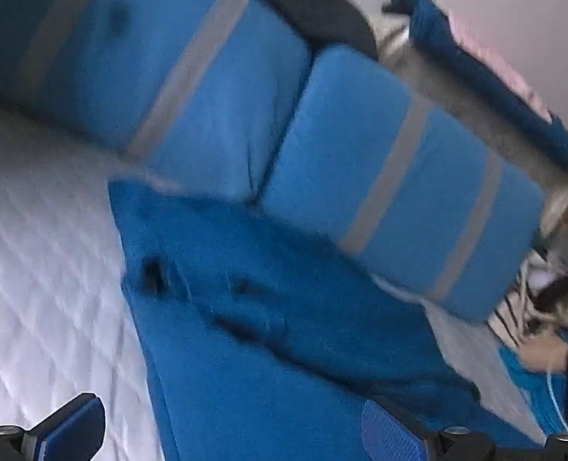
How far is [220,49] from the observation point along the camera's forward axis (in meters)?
0.688

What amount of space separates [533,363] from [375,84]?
62.4 centimetres

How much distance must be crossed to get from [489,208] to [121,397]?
796 millimetres

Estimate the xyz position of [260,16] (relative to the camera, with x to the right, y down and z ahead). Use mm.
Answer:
(-30, -331, 719)

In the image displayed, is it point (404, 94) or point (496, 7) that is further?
point (496, 7)

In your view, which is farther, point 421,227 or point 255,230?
point 421,227

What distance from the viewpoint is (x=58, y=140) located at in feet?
2.093

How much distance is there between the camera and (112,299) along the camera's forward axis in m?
0.423

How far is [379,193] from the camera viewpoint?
831mm

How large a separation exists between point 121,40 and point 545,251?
929 mm

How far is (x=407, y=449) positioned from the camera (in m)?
0.109

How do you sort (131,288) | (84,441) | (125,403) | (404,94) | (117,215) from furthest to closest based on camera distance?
(404,94) > (117,215) > (131,288) > (125,403) > (84,441)

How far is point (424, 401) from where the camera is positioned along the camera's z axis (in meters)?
0.510

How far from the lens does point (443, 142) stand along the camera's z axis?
33.90 inches

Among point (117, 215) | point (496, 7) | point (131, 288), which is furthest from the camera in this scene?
point (496, 7)

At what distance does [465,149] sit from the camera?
88.3cm

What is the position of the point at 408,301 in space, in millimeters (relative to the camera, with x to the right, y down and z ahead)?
(209, 115, 808)

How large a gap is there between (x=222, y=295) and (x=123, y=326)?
0.298 feet

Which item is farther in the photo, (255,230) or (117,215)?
(255,230)

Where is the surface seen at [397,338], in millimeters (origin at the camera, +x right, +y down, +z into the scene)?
(169, 156, 711)

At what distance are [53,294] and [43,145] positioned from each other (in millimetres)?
304

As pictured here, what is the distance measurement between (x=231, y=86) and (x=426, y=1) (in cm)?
44.4

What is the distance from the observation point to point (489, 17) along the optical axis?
1082 mm
